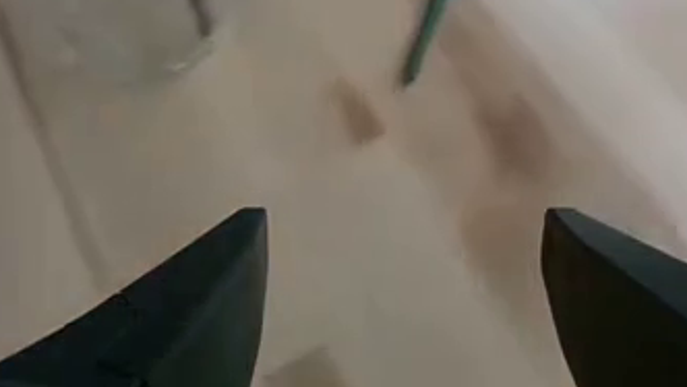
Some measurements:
Pixel (x=332, y=216) is at a depth of 19 centimetres.
As the crow flies, pixel (x=303, y=7) to pixel (x=642, y=108) is 11 centimetres.
From the viewpoint of this photo, pixel (x=61, y=154) is 19 centimetres away.
Pixel (x=129, y=90) is at a depth of 20 centimetres.
The camera is separated from pixel (x=510, y=309) by 18 centimetres.
